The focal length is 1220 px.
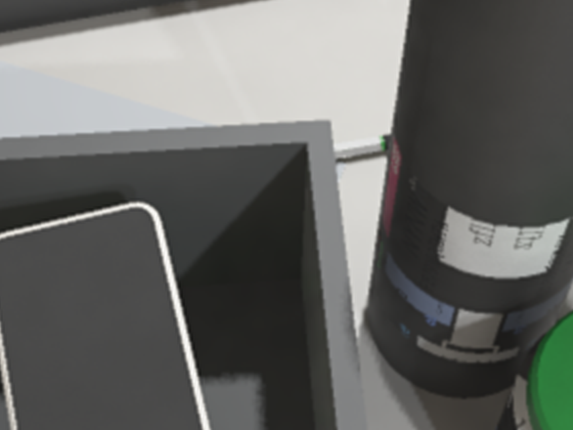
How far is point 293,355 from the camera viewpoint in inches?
22.45

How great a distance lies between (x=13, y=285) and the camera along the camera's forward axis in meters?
0.471

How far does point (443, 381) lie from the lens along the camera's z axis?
1.810ft

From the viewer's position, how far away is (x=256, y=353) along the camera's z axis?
0.571m

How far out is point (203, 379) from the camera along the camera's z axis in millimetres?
564

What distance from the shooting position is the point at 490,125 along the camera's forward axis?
15.16 inches

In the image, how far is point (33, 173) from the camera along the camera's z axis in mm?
494

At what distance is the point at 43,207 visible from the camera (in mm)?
517

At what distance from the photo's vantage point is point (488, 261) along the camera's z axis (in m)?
0.453
